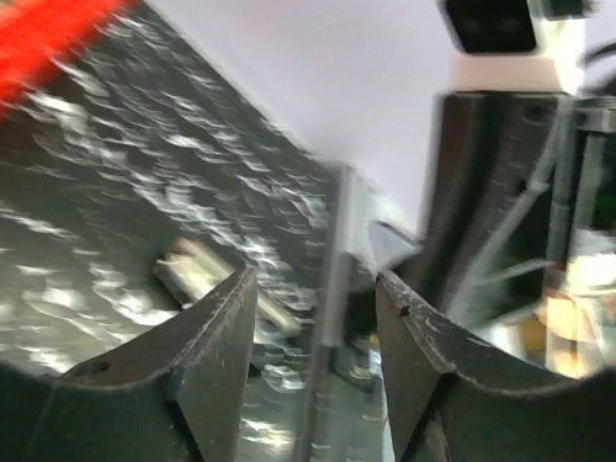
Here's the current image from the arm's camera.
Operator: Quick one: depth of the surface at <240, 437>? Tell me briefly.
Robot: The surface at <240, 437> sits 0.443m from the camera.
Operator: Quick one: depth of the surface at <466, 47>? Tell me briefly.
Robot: The surface at <466, 47> sits 0.232m from the camera.
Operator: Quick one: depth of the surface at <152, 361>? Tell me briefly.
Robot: The surface at <152, 361> sits 0.078m from the camera.
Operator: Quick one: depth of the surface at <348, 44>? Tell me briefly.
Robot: The surface at <348, 44> sits 0.705m from the camera.
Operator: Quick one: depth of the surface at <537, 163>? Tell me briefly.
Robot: The surface at <537, 163> sits 0.197m from the camera.
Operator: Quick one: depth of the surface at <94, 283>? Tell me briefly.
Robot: The surface at <94, 283> sits 0.401m from the camera.
